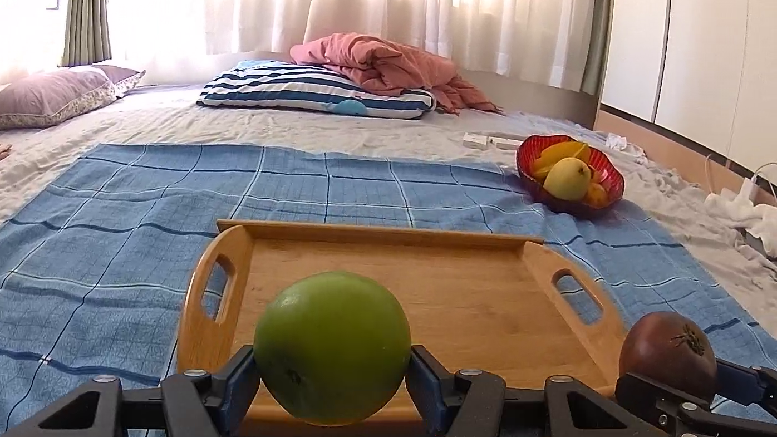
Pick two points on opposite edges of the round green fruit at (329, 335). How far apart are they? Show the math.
True size ≈ 5.2 cm
Opposite edges: (308, 277), (360, 421)
Size in pixels = sqrt((360 - 308)^2 + (421 - 277)^2) = 153 px
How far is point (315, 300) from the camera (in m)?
0.129
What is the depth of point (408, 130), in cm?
100.1
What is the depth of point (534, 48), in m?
1.542
